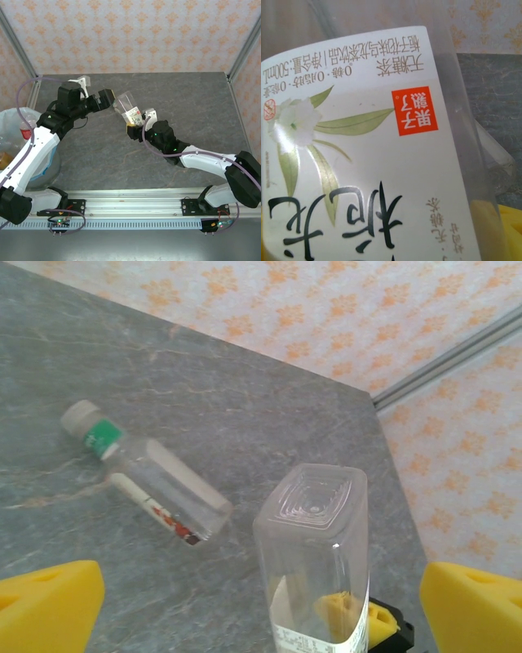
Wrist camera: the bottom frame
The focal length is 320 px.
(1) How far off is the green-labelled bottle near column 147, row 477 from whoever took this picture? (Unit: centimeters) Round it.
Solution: roughly 34 centimeters
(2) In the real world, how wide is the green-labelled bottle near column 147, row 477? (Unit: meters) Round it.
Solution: roughly 0.07 meters
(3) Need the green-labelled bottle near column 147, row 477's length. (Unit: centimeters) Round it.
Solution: roughly 21 centimeters
